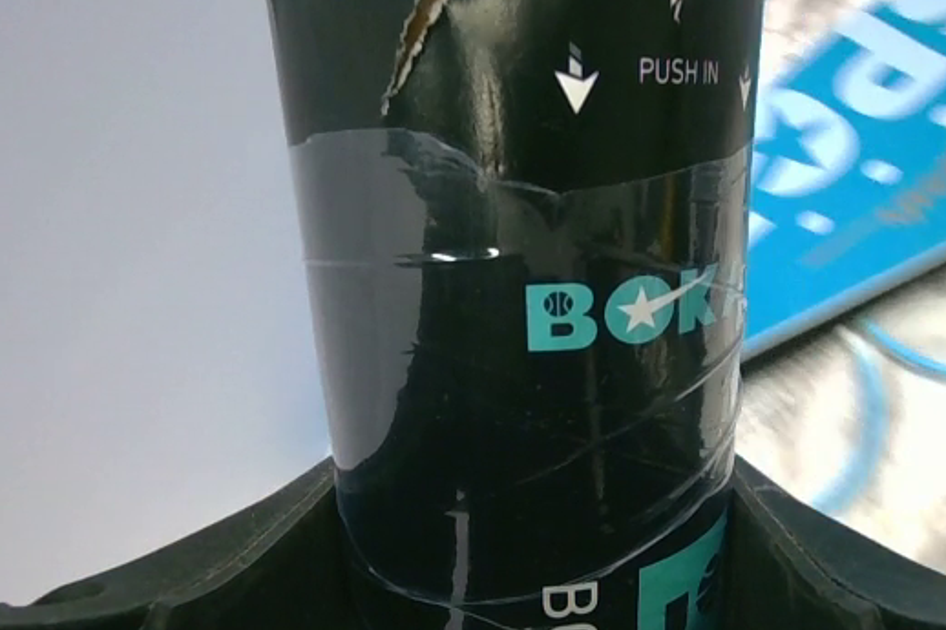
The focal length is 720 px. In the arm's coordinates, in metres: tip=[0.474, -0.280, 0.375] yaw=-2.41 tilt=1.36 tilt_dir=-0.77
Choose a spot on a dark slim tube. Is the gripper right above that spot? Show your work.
Dark slim tube: at (521, 103)
Where the gripper would land: (542, 462)
Gap right in the picture ≈ 0.029 m (as if seen from straight overhead; perspective puts the point's pixel left of the landing spot)
Gap up in the picture ≈ 0.007 m
Picture right, in the arm's axes = (cos(yaw), sin(yaw)) = (cos(-2.41), sin(-2.41)) = (-0.744, -0.668)
Picture up, in the arm's axes = (-sin(yaw), cos(yaw)) = (0.668, -0.744)
Move = gap right × picture right + gap up × picture up = 0.029 × (-0.744, -0.668) + 0.007 × (0.668, -0.744) = (-0.017, -0.025) m
New position = tip + move = (0.474, -0.280) + (-0.017, -0.025) = (0.457, -0.305) m
Distance to move = √((-0.017)² + (-0.025)²) = 0.030 m
Lined up (within 0.02 m)? 0.030 ≥ 0.02, so no
